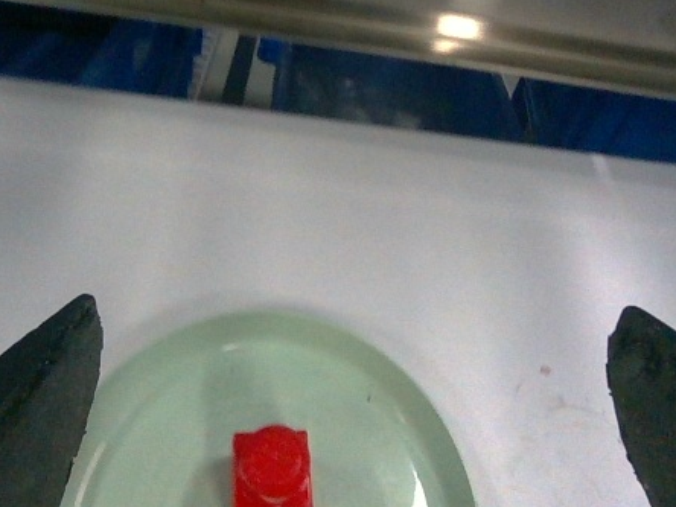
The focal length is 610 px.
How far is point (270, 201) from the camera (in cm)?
38.2
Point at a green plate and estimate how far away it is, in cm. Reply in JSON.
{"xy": [411, 410], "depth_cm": 29.6}
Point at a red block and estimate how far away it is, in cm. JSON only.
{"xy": [271, 471], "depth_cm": 22.8}
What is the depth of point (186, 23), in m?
0.357
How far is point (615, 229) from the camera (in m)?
0.406
